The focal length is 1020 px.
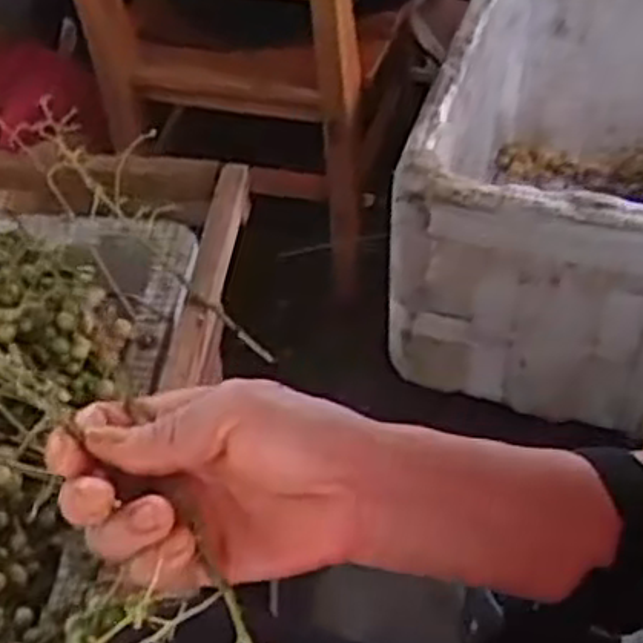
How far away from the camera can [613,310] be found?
0.93m

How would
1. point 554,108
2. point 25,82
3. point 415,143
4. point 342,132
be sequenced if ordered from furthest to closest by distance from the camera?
point 25,82, point 554,108, point 342,132, point 415,143

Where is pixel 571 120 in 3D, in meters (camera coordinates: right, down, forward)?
(0.301, -0.241, 1.245)

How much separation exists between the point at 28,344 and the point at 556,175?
0.78 metres

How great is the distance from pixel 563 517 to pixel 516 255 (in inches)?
21.44

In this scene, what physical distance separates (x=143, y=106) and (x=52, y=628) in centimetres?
68.4

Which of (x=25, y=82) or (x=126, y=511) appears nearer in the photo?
(x=126, y=511)

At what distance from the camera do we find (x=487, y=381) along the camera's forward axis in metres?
1.08

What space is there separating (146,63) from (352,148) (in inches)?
9.30

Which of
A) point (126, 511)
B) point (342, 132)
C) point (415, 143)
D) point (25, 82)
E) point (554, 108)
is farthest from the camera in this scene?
point (25, 82)

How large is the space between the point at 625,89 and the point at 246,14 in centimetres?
45.2

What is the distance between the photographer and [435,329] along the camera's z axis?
101.7 centimetres

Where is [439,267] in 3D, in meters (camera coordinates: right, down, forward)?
(0.110, -0.050, 0.956)

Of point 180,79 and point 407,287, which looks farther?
point 180,79

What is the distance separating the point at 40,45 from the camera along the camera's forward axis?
4.555 ft

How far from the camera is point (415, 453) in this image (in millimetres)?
377

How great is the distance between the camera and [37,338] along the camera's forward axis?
2.329 feet

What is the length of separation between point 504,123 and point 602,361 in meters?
0.39

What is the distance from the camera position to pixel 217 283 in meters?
0.79

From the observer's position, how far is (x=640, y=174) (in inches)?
50.51

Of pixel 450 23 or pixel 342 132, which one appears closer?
pixel 342 132

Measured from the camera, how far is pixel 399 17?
1.20 meters

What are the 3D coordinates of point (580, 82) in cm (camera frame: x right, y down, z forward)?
(29.5, -27.1, 118.0)
